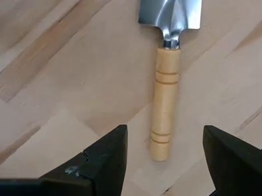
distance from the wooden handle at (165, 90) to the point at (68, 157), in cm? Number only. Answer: 9.2
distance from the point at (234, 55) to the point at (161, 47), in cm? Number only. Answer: 7.2
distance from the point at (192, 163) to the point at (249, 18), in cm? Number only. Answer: 14.5
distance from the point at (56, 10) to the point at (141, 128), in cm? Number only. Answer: 10.7
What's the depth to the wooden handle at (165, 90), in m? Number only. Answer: 0.161
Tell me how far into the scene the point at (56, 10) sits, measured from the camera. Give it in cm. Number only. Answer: 13.3
